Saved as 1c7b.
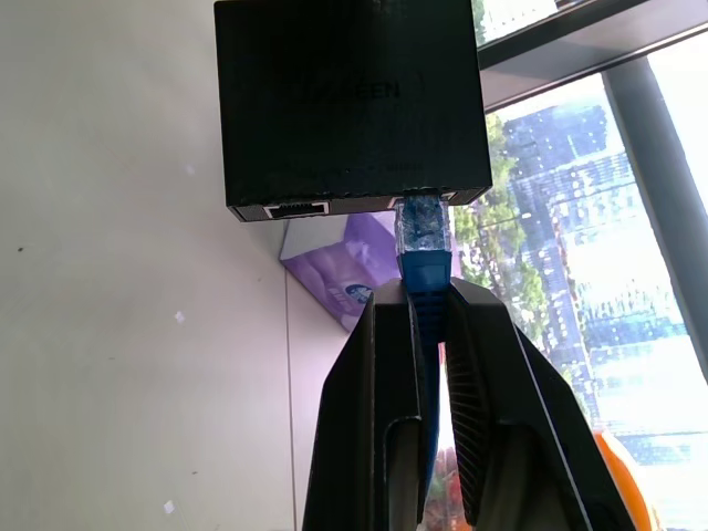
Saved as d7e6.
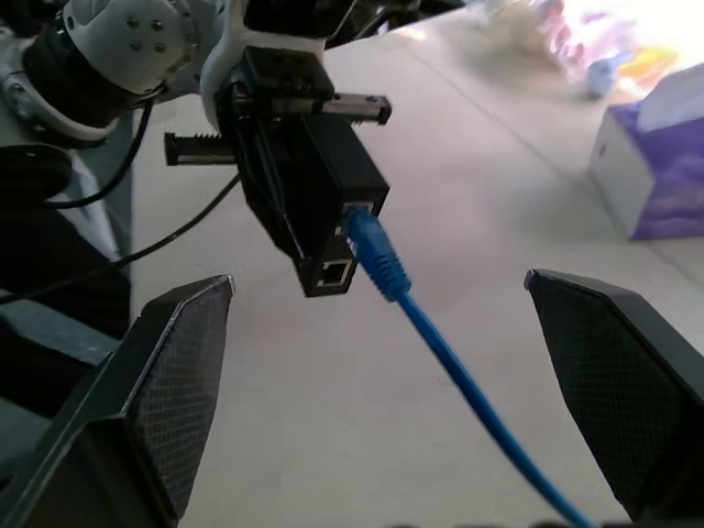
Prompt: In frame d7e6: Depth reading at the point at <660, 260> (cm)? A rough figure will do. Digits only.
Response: 30

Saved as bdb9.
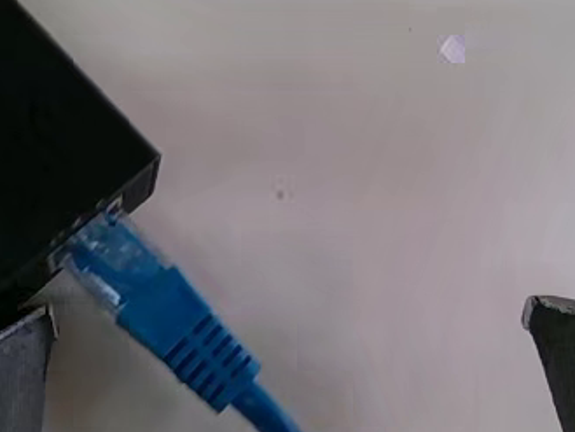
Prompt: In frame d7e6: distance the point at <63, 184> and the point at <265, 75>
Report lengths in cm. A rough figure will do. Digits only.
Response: 20

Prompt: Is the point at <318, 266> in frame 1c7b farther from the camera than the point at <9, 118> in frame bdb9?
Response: Yes

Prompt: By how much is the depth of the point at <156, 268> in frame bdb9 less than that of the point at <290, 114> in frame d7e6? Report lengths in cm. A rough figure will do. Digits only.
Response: 7

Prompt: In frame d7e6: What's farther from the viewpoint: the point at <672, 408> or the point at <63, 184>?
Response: point at <63, 184>

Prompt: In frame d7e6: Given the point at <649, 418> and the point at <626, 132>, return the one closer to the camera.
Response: point at <649, 418>

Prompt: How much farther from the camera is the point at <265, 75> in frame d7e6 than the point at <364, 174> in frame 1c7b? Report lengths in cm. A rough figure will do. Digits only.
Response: 7

